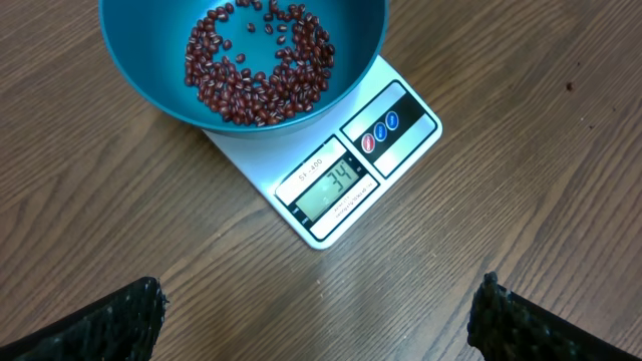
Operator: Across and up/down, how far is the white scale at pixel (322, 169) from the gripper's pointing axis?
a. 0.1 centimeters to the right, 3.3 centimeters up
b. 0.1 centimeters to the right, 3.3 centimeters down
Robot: b
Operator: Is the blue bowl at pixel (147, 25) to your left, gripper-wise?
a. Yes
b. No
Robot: a
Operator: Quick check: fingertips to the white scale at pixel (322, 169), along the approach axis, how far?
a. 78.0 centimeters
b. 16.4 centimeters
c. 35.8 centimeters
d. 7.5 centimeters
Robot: b
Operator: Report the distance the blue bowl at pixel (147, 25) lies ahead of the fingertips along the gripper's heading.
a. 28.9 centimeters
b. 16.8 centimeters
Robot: b
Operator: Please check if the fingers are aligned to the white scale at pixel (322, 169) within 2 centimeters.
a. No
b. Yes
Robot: a
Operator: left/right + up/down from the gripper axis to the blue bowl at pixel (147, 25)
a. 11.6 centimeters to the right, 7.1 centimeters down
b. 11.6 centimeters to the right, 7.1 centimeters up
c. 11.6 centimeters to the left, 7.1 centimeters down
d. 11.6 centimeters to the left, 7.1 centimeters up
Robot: d
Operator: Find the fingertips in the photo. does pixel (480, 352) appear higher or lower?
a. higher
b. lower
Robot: b
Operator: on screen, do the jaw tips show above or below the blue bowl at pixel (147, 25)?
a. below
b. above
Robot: a
